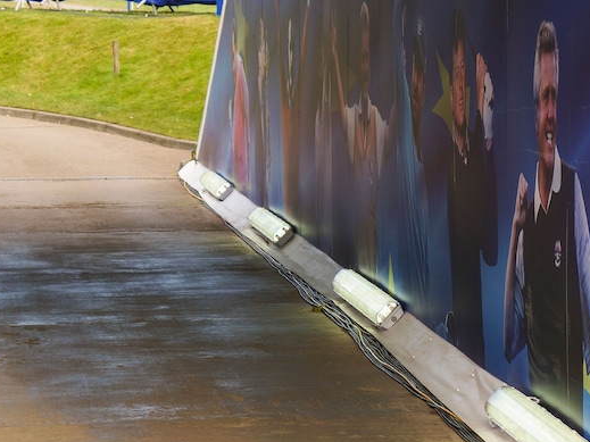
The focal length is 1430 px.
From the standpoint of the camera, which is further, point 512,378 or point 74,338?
point 74,338

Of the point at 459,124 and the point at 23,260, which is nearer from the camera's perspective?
the point at 459,124

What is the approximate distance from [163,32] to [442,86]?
78.5ft

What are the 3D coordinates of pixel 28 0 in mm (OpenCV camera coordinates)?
(-6910, -5744, 37793)

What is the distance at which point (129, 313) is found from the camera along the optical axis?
13008 mm

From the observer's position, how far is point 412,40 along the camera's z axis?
11.5 m

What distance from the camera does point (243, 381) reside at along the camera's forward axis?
1063 cm

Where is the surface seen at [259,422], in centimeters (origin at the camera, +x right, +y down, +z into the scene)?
(-23, 133, 954)

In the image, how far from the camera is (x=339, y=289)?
13064 mm

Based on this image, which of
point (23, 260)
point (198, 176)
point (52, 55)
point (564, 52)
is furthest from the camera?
point (52, 55)

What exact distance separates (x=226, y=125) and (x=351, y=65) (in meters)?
6.90

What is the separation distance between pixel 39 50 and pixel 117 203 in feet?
50.6

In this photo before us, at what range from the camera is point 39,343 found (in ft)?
38.7

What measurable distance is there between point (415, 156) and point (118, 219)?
7490 mm

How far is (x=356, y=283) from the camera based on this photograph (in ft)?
42.0

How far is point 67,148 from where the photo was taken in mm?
25337

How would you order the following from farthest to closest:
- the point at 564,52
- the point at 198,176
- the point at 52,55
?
the point at 52,55, the point at 198,176, the point at 564,52

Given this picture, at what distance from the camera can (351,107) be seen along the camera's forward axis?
13640 millimetres

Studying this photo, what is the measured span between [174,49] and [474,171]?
23.5 m

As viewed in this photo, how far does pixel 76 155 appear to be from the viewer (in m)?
24.6

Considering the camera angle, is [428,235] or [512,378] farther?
[428,235]

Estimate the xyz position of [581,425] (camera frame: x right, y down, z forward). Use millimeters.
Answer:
(1667, 1193, 8290)

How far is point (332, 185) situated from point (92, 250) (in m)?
3.24
